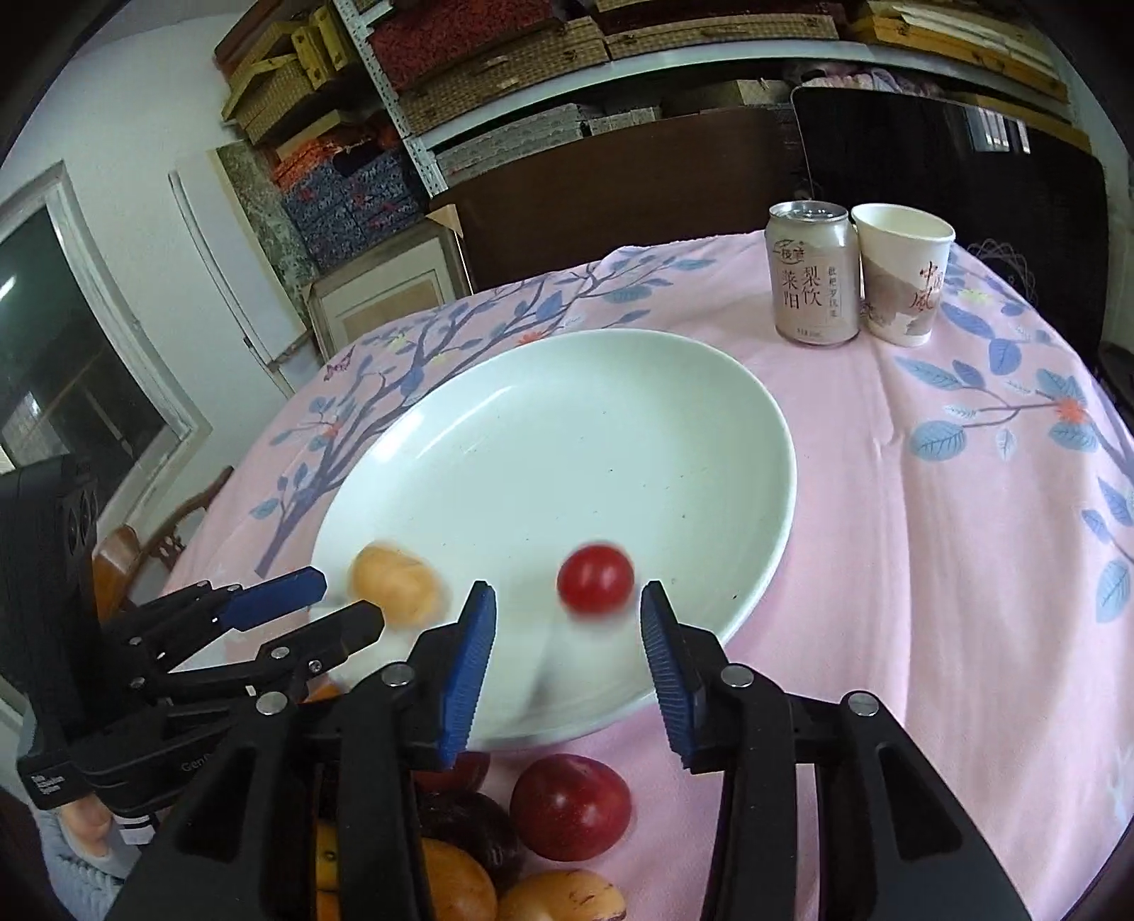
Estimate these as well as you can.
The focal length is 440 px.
If the paper cup were slid to the red tomato located at column 596, row 577, which way would it move in the image, down or up?
Down

To get to the red tomato located at column 596, row 577, must the drink can move right or left in the picture?
Left

The red tomato located at column 596, row 577 doesn't move. Which way, right or left, does the paper cup need to travel in the image to reach it?
Left

Is the width of the red tomato located at column 596, row 577 too great for fingers that open to 65 mm? (yes/no)
No

